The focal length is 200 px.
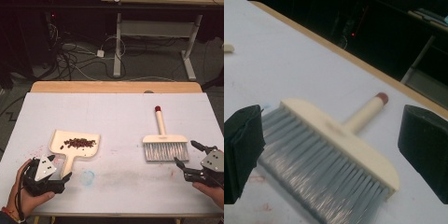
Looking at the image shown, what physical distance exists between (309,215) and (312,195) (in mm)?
16

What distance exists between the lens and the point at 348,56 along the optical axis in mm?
549

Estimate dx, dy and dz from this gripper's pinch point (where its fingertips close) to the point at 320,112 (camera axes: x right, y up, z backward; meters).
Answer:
(-0.016, 0.006, -0.135)

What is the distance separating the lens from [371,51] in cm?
192.0

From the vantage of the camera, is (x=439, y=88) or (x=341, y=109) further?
(x=439, y=88)

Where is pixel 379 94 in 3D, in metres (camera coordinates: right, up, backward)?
(0.070, 0.028, -0.343)

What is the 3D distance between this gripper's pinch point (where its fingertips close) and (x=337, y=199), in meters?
0.097

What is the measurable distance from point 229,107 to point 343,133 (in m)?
0.140

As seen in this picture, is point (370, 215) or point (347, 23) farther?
point (347, 23)

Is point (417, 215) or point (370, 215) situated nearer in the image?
point (370, 215)

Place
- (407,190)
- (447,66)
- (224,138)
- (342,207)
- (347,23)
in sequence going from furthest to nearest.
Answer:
(347,23) > (447,66) > (407,190) > (342,207) > (224,138)

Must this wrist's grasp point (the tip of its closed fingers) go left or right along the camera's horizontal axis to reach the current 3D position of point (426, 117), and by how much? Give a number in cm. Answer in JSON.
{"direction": "right", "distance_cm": 4.0}

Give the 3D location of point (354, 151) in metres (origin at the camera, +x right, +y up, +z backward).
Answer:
(0.019, -0.042, -0.218)

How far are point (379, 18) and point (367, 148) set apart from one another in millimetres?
1815

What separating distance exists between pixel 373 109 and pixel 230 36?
0.299 m

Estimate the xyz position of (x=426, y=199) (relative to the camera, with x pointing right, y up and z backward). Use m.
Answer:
(0.103, -0.100, -0.242)

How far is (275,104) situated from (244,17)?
12.67 inches

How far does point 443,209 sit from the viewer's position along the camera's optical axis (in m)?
0.241

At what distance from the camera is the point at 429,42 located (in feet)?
4.891

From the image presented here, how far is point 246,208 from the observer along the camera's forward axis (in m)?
0.158

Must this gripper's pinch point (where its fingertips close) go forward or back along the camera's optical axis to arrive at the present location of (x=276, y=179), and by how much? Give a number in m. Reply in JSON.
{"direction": "forward", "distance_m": 0.070}

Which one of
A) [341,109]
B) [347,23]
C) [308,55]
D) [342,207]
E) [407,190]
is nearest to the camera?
[342,207]

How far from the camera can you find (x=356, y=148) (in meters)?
0.223

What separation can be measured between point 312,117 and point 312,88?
0.348 feet

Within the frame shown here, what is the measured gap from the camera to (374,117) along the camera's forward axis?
33.1cm

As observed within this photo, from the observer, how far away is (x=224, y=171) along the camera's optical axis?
6.3cm

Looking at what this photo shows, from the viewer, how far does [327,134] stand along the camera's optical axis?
0.731ft
